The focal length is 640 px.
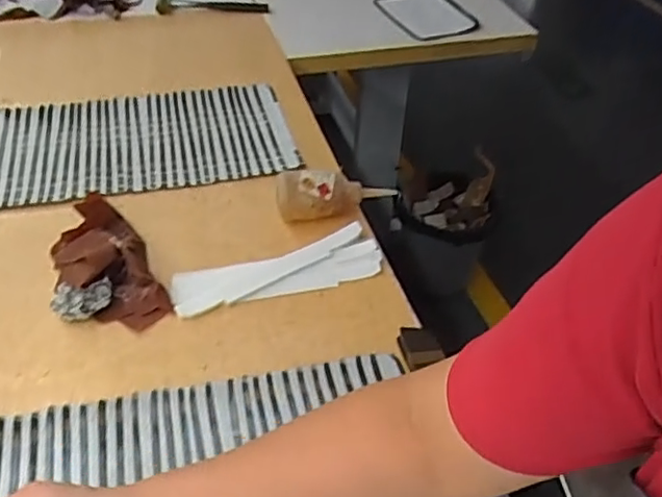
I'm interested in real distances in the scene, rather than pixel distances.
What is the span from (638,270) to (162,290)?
23.52 inches

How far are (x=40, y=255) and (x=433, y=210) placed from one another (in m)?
1.079

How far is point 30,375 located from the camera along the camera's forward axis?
2.204 feet

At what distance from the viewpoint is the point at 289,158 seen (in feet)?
3.205

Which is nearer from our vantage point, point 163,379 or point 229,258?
point 163,379

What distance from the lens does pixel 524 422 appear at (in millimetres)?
306

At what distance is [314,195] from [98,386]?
1.165 ft

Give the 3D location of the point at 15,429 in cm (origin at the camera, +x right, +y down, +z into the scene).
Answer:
(-31.3, 17.9, 61.4)

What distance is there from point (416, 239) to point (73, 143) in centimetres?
84.2

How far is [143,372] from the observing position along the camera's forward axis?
0.674m

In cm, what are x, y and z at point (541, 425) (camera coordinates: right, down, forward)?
(10.0, 8.4, 30.3)

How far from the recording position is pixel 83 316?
28.24 inches

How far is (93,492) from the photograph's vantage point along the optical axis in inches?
15.63

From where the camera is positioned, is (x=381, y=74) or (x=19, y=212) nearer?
(x=19, y=212)

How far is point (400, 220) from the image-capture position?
1709mm

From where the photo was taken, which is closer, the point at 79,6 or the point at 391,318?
the point at 391,318

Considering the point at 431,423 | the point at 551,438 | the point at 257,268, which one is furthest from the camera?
the point at 257,268

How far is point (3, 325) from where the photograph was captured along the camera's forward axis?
720mm

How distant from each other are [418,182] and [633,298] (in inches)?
55.93

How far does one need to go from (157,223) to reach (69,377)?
0.243m

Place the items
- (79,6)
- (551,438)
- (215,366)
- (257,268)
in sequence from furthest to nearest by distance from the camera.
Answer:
(79,6), (257,268), (215,366), (551,438)

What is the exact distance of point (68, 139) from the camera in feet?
3.183

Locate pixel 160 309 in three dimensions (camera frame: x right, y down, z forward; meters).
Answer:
(-0.197, 0.071, 0.731)
